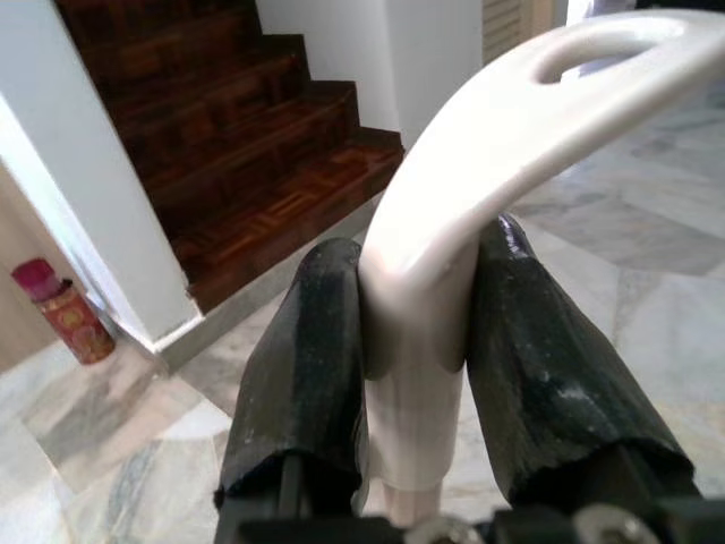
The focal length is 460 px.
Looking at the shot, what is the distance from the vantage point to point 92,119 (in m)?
0.883

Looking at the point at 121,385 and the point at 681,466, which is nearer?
the point at 681,466

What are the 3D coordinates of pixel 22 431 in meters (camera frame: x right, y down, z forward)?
(-0.810, 0.394, 1.096)

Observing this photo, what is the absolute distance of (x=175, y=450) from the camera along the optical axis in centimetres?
97.7

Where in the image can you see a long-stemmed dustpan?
[500,147]

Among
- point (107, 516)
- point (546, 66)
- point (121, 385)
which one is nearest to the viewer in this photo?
point (546, 66)

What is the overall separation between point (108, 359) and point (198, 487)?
536 millimetres

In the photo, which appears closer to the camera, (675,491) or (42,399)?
(675,491)

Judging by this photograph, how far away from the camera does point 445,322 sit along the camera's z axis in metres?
0.073

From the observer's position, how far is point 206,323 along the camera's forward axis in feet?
3.904

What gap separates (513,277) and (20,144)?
104.0 centimetres

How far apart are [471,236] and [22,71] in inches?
39.86

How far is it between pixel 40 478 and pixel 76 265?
0.516 meters

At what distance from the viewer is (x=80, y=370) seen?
4.047ft

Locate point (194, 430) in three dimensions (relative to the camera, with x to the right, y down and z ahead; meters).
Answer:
(-0.372, 0.362, 1.011)

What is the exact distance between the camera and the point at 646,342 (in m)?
0.986

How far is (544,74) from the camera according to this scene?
0.065 metres

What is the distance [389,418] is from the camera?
92mm
